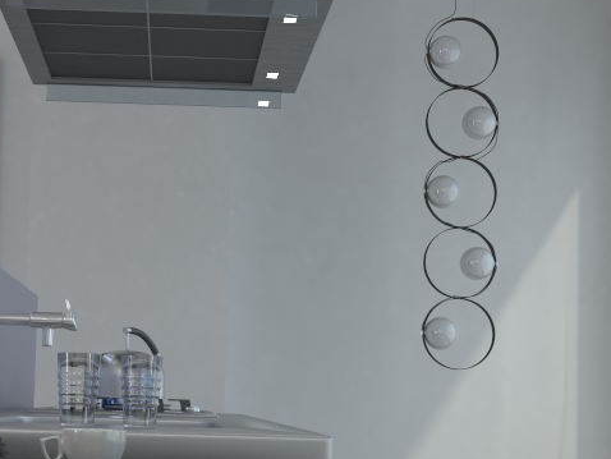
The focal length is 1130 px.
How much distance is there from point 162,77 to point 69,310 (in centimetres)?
166

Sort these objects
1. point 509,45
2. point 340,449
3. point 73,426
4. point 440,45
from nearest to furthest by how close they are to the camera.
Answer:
point 73,426, point 440,45, point 340,449, point 509,45

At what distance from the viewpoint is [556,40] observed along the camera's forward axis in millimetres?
6446

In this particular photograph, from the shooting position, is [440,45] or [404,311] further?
[404,311]

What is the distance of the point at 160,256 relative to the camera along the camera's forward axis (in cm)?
515

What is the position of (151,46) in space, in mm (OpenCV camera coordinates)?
(-478, -563, 3537)

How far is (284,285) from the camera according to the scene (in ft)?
19.9

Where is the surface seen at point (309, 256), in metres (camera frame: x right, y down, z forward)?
(0.02, 0.15, 6.11)

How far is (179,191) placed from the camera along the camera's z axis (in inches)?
205

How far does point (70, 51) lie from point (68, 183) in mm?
1639

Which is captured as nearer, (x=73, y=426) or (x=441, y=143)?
(x=73, y=426)

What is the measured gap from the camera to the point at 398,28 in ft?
20.8

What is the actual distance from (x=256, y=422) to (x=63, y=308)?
2.74 metres

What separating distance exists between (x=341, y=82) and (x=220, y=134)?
1.21 metres

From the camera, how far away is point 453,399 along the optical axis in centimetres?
609

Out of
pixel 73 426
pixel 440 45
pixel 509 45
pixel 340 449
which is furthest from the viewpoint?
pixel 509 45

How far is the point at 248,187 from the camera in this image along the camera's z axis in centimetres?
613

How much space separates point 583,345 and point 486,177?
104 centimetres

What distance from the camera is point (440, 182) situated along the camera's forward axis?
18.1ft

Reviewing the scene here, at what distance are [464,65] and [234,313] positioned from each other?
1.84 metres

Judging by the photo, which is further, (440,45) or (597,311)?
(597,311)

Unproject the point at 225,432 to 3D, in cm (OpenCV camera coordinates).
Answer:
(-12, 32, 174)

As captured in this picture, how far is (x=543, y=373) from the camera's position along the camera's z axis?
243 inches
